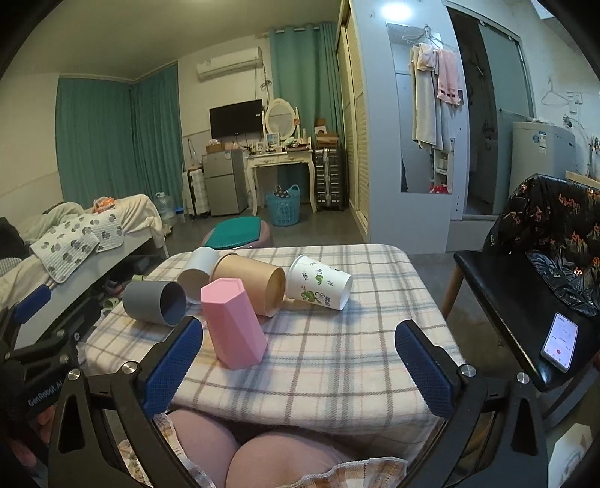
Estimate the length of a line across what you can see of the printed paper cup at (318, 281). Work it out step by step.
True span ≈ 5.8 cm
Endpoints: (313, 303), (323, 263)
Span in the image = sqrt((323 - 313)^2 + (303 - 263)^2) = 41 px
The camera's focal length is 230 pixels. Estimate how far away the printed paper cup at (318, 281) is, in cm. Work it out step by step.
Depth = focal length * true span / span in the image = 230 * 5.8 / 41 = 32.5 cm
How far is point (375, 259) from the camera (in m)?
0.453
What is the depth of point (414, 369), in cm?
8.1
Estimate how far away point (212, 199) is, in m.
2.724
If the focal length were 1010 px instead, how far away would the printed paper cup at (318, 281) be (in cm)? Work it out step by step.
Depth = focal length * true span / span in the image = 1010 * 5.8 / 41 = 142.9 cm
